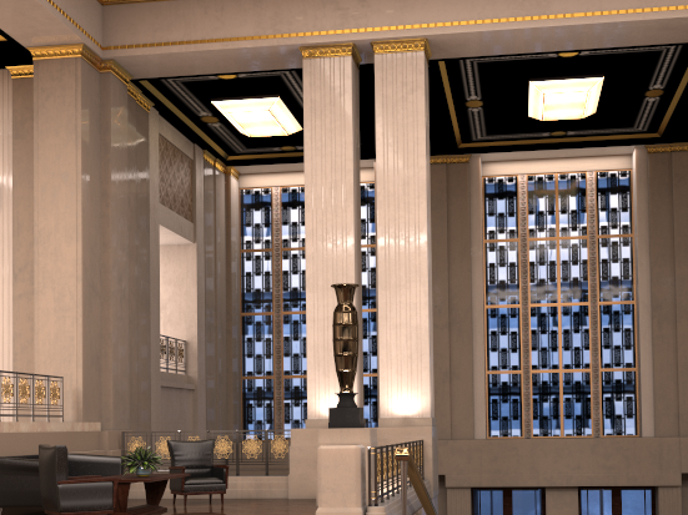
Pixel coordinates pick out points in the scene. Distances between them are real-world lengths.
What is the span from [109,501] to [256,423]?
11997 millimetres

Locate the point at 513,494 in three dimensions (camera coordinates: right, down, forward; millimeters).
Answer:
(3336, 4645, 21212)

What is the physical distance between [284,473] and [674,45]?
1087 cm

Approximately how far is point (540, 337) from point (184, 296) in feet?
23.4

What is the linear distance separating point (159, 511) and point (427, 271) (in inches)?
197

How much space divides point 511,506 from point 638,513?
244cm

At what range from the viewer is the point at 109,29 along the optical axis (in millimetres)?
16323

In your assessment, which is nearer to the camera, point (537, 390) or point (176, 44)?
point (176, 44)

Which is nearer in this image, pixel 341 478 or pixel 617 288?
pixel 341 478

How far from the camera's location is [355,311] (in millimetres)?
13966

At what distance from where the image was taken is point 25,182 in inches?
645

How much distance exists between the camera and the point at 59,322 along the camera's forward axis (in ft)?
49.9

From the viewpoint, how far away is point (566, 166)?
2249cm

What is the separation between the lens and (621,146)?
2174cm

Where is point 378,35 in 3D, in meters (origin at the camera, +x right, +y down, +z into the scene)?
(0.48, -3.05, 15.66)

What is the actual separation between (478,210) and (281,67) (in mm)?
6653

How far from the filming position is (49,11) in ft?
47.7

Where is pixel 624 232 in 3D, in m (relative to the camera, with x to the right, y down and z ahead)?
(5.61, -0.48, 22.14)

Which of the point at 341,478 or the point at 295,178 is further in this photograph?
the point at 295,178

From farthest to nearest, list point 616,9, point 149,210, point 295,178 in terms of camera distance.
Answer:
1. point 295,178
2. point 149,210
3. point 616,9

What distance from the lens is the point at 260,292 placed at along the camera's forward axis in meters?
23.2

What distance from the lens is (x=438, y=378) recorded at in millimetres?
21631

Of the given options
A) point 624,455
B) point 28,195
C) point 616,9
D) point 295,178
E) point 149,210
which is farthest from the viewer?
point 295,178
